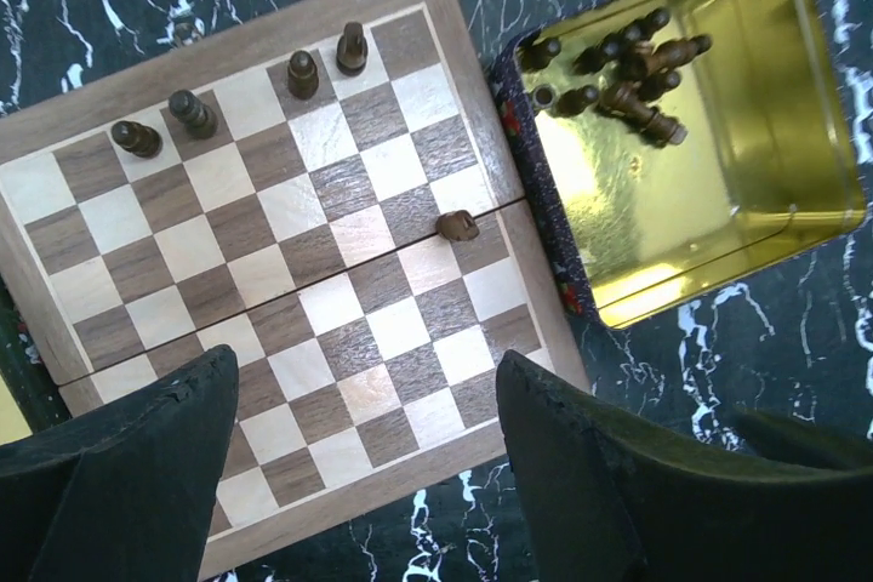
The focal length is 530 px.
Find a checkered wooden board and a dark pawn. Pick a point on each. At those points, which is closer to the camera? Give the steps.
Checkered wooden board: at (173, 237), depth ≈ 28.9 cm
Dark pawn: at (135, 136), depth ≈ 24.9 cm
Comparison: 24.9 < 28.9
Closer: dark pawn
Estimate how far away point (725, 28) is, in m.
0.324
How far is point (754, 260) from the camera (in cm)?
31.6
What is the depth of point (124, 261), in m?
0.288
